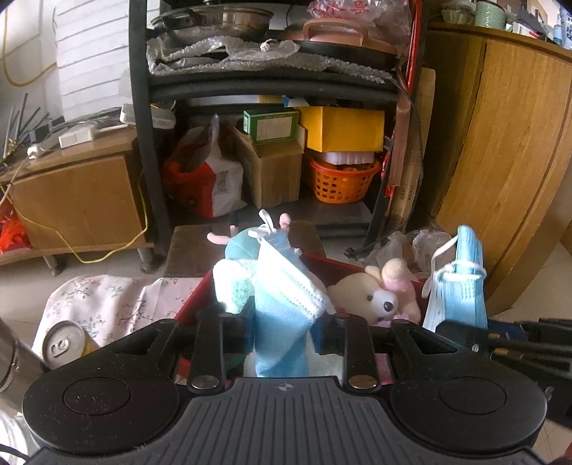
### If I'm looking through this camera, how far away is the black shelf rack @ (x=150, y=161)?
18.9 in from the camera.

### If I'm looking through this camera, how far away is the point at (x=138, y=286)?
13.6 in from the camera.

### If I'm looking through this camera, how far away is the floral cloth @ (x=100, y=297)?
12.5 in from the camera.

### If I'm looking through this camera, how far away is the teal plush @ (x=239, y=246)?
10.8 in from the camera.

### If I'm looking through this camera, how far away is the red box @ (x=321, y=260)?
12.4 in from the camera.

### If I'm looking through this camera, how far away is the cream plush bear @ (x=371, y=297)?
10.3 in from the camera.

